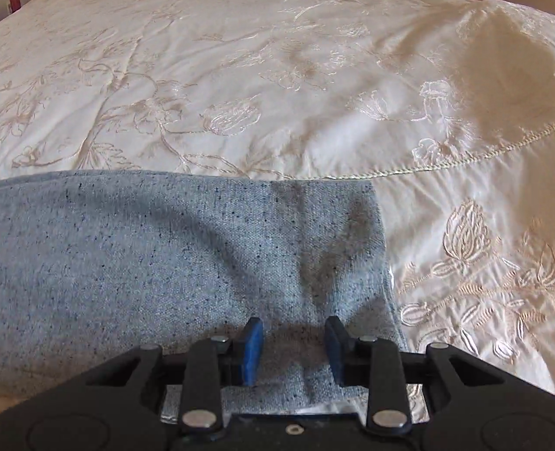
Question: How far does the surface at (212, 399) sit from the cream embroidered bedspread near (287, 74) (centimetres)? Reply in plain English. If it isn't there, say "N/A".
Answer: Taking depth into account, the cream embroidered bedspread near (287, 74) and the surface at (212, 399) are 33.9 centimeters apart.

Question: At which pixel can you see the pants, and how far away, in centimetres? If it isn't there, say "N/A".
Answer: (134, 274), 15.8 centimeters

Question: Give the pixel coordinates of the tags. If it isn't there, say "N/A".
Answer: N/A

